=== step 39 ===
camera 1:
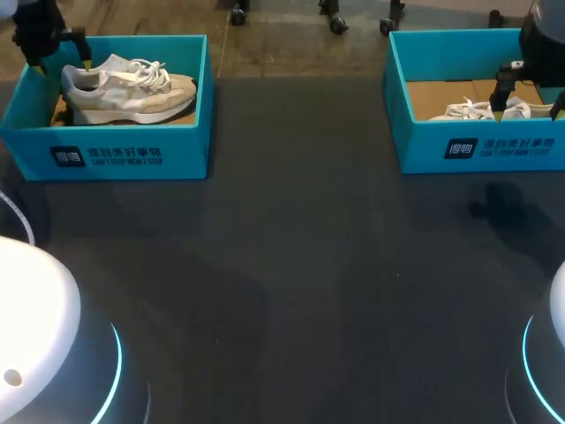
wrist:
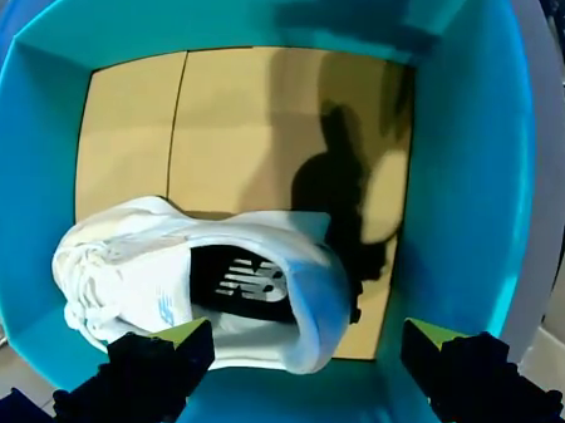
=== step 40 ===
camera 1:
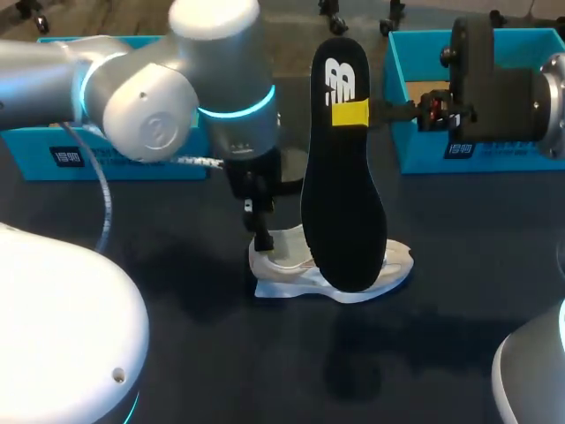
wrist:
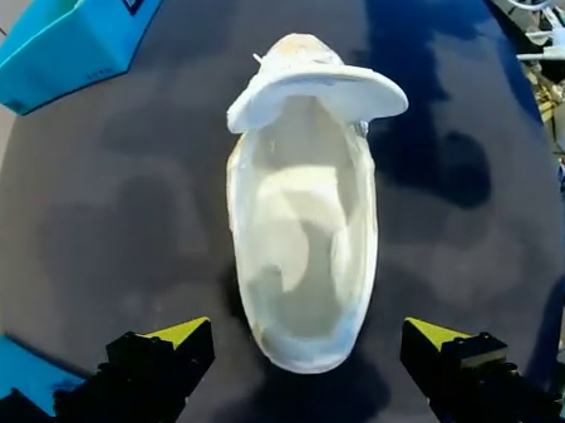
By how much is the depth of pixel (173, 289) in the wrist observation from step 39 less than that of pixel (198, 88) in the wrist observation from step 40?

14.4 centimeters.

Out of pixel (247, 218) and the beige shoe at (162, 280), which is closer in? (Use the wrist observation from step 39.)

The beige shoe at (162, 280).

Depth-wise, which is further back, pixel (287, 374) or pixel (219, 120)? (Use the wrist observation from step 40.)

Pixel (219, 120).

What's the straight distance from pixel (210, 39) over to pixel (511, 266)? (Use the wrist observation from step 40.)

47.6 centimeters.

